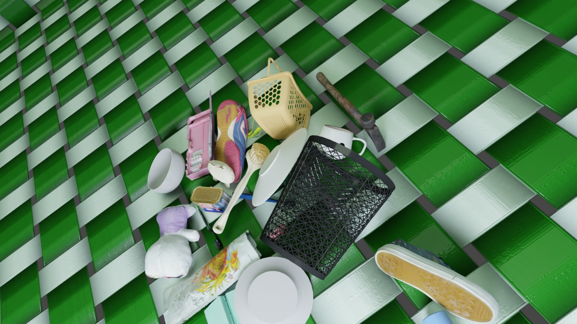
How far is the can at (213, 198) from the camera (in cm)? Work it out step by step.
Edges: (190, 196), (230, 200)
Physical span parallel to the image plane ≈ 10.6 cm
Span in the image = √((230 - 190)² + (200 - 196)²) = 40 px
Focal length ≈ 410 px
Depth = focal length × physical span / span in the image = 410 × 10.6 / 40 = 108.7 cm
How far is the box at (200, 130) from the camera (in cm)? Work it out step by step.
Edges: (210, 91), (208, 174)
Physical span parallel to the image plane ≈ 24.8 cm
Span in the image = √((210 - 208)² + (174 - 91)²) = 83 px
Depth = focal length × physical span / span in the image = 410 × 24.8 / 83 = 122.5 cm
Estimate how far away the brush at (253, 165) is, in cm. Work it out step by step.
Edges: (263, 144), (212, 229)
Physical span parallel to the image plane ≈ 26.0 cm
Span in the image = √((263 - 212)² + (229 - 144)²) = 99 px
Depth = focal length × physical span / span in the image = 410 × 26.0 / 99 = 107.7 cm
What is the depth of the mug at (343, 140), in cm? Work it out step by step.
Edges: (318, 135), (366, 148)
Physical span parallel to the image plane ≈ 12.3 cm
Span in the image = √((366 - 318)² + (148 - 135)²) = 50 px
Depth = focal length × physical span / span in the image = 410 × 12.3 / 50 = 100.9 cm
